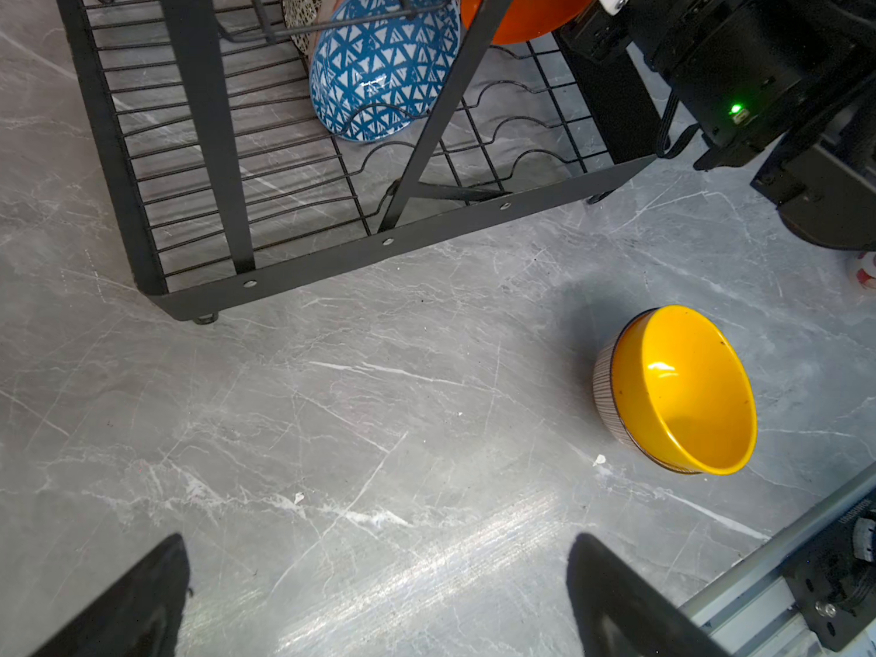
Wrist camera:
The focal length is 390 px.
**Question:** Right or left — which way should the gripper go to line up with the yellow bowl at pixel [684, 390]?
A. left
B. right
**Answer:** B

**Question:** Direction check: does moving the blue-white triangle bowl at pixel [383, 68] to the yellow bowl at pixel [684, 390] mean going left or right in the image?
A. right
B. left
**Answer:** A

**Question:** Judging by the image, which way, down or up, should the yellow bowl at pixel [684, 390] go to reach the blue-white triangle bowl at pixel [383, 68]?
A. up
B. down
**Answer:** A

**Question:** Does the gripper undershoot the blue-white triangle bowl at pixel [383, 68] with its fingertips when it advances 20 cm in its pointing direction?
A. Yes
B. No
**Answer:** A

